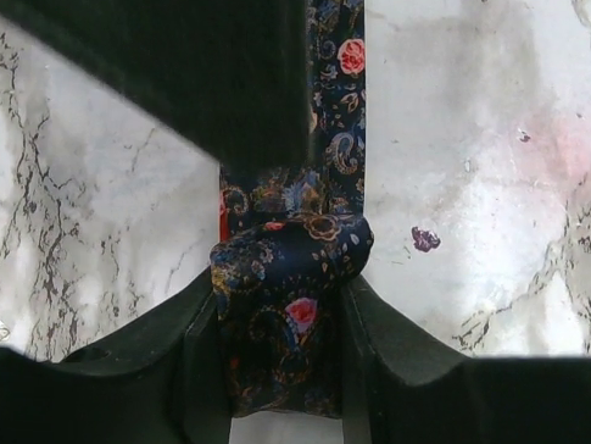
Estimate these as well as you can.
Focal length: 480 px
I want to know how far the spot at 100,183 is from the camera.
The spot at 100,183 lies at roughly 160 mm from the camera.

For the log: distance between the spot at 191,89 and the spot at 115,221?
The Euclidean distance from the spot at 191,89 to the spot at 115,221 measures 108 mm.

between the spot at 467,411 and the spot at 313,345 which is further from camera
Seen from the camera, of the spot at 467,411 and the spot at 313,345 the further one is the spot at 313,345.

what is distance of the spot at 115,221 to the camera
Judging by eye, the spot at 115,221 is 158 mm from the camera.

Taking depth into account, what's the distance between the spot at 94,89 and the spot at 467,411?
The segment joining the spot at 94,89 and the spot at 467,411 has a length of 166 mm.

